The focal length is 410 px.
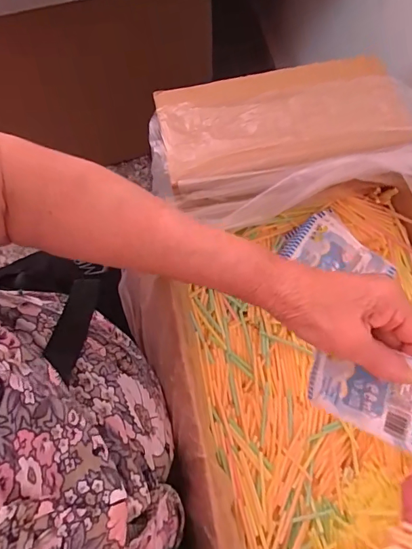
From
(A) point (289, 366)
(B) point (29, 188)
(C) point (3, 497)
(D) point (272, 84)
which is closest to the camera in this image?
(C) point (3, 497)

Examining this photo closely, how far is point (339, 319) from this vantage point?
0.265 meters

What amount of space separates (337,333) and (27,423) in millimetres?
189

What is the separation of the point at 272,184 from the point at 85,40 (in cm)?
49.2

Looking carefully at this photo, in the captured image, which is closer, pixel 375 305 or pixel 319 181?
pixel 375 305

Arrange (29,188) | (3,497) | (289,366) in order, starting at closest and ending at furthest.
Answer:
(3,497), (29,188), (289,366)

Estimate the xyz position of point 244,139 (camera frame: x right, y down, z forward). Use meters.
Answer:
(0.037, -0.128, 0.371)

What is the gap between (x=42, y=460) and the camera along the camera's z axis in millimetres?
236

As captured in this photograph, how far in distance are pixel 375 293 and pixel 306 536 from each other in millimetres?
248

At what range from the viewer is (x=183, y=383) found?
339 millimetres

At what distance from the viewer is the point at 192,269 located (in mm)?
287

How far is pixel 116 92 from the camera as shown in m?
0.809

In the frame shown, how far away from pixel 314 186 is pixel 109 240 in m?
0.192

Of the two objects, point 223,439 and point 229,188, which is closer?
point 229,188

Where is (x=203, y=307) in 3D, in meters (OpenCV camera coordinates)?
(-0.001, 0.033, 0.443)

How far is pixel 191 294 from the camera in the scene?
442mm

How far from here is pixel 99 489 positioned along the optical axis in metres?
0.251

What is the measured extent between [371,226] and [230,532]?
0.329 m

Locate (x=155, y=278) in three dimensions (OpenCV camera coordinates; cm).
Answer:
(-4.4, 0.1, 36.5)

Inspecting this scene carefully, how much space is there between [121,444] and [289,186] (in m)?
0.248

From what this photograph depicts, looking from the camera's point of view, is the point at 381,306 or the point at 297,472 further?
the point at 297,472

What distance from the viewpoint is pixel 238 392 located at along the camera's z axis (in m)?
0.428

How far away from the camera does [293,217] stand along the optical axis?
17.96 inches
